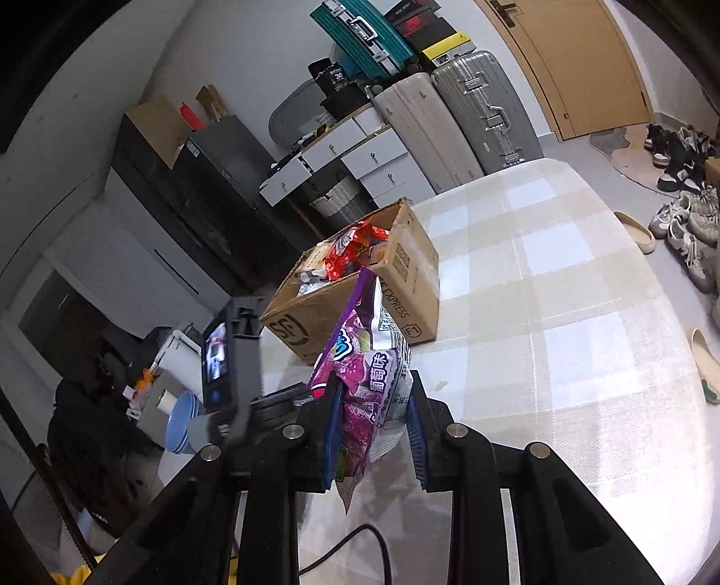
<question>What distance separates the surface at (487, 371) from the camera? Use a full sentence.</question>
<answer>The distance between the lens and the surface at (487, 371) is 232 mm.</answer>
<question>Depth to the surface at (265, 376), please. Use a full sentence.</question>
<answer>Looking through the camera, the surface at (265, 376) is about 468 mm away.</answer>
<question>Tell me how far into the scene the surface at (527, 126) sits, measured from the camera. Use a full sentence.</question>
<answer>Along the camera's viewing axis, the surface at (527, 126) is 1004 mm out.</answer>
<question>From the camera, how far is the surface at (254, 207)? Use a full sentence.</question>
<answer>The camera sees the surface at (254, 207) at a depth of 1812 mm.</answer>
<question>depth of the surface at (458, 200)
Use a full sentence.</question>
<answer>In camera coordinates, the surface at (458, 200) has a depth of 479 mm.</answer>
